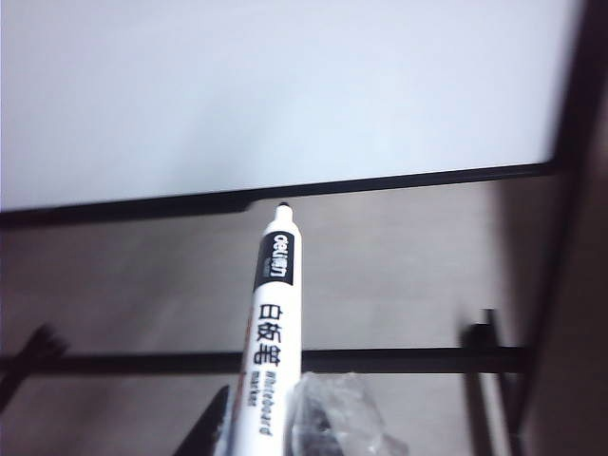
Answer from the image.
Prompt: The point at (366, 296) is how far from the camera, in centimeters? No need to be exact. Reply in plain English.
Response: Estimated at 126 cm.

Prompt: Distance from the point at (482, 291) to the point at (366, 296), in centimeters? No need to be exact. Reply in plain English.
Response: roughly 32 cm

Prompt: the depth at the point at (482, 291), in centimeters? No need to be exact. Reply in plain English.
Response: Depth: 119 cm.

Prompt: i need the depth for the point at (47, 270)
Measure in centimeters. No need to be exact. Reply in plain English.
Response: That's 169 cm.

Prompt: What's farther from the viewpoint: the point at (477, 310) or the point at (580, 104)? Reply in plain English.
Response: The farther one is the point at (477, 310).

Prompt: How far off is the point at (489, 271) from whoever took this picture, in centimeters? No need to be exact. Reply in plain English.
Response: 123 cm.

